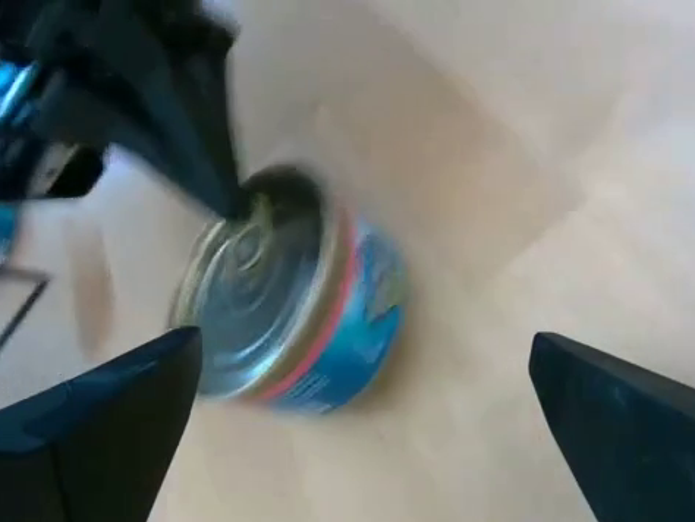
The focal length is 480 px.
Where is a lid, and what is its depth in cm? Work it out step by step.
Pixel: (252, 271)
Endpoints: (215, 394), (276, 192)
Span in the image = sqrt((276 - 215)**2 + (394 - 192)**2) = 211 px
True span ~ 7.2 cm
Depth = focal length * true span / span in the image = 480 * 7.2 / 211 = 16.4 cm
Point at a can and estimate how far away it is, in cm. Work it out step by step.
Pixel: (292, 288)
Endpoints: (214, 396), (361, 217)
Span in the image = sqrt((361 - 214)**2 + (396 - 217)**2) = 232 px
True span ~ 7.3 cm
Depth = focal length * true span / span in the image = 480 * 7.3 / 232 = 15.1 cm
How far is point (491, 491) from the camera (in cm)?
14.2
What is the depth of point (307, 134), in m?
0.229
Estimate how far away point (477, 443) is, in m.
0.148
